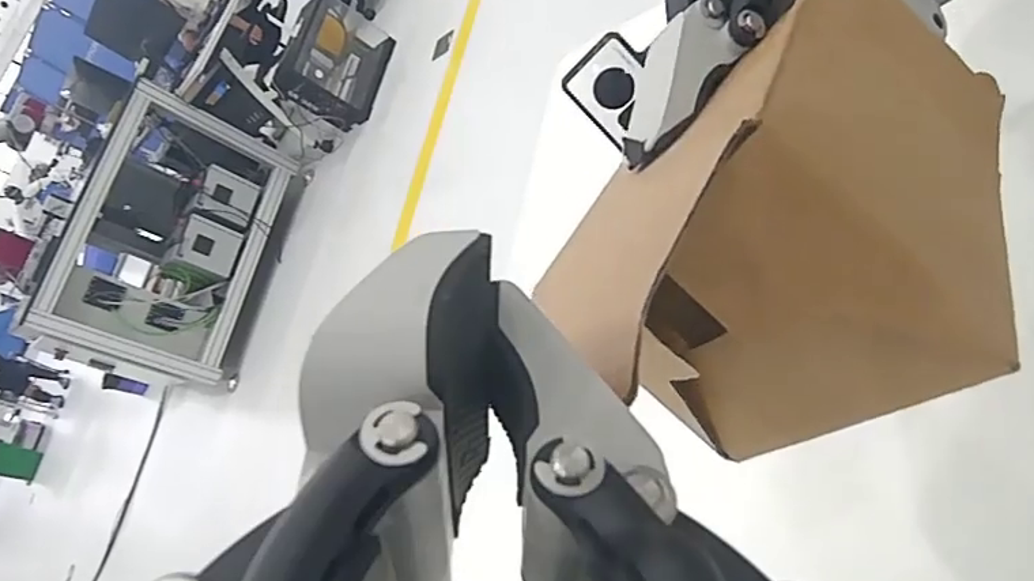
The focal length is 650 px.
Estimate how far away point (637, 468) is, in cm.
9.1
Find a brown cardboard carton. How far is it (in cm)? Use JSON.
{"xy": [804, 268], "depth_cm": 14.7}
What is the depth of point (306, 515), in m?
0.078
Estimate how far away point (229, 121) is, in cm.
332.5
